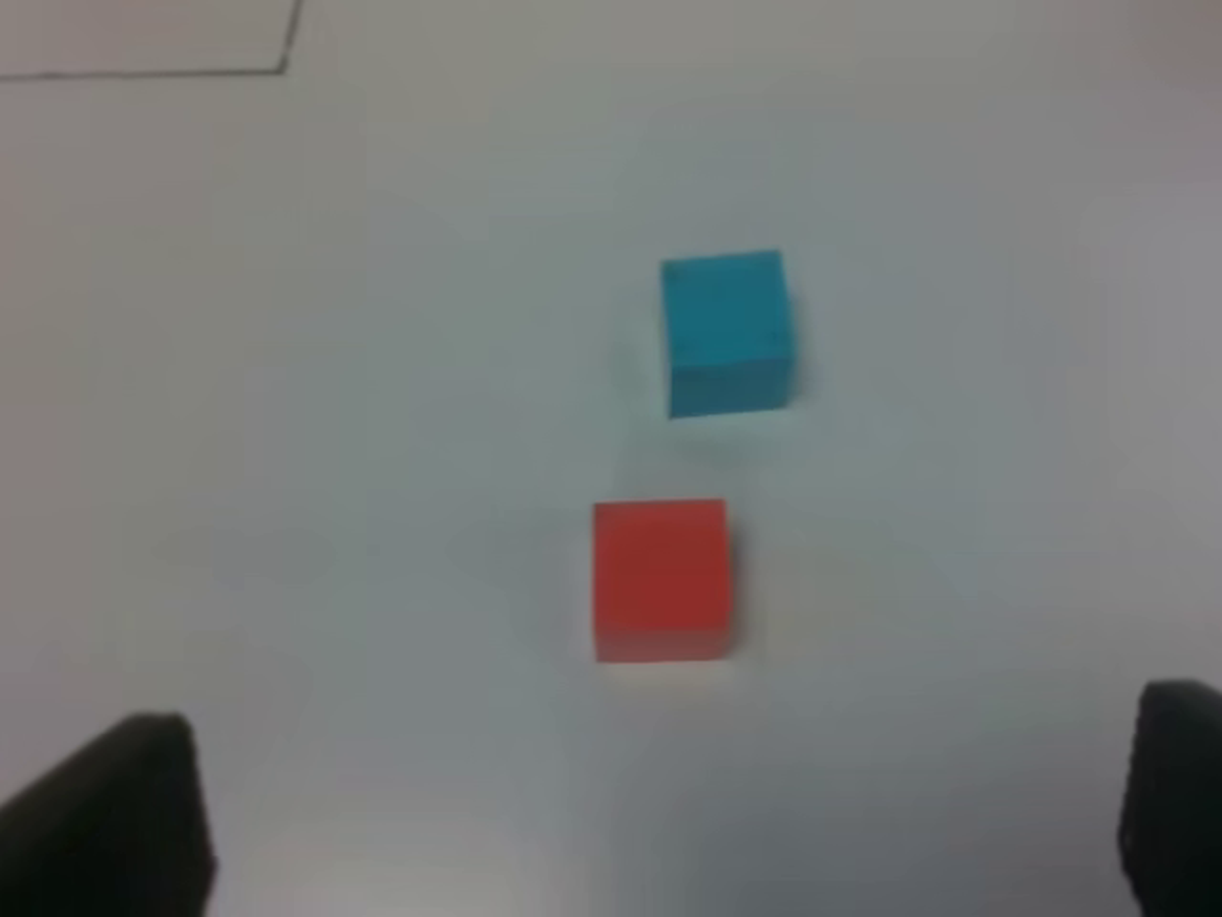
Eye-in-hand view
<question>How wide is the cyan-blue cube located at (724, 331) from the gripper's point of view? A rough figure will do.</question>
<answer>About 4 centimetres.</answer>
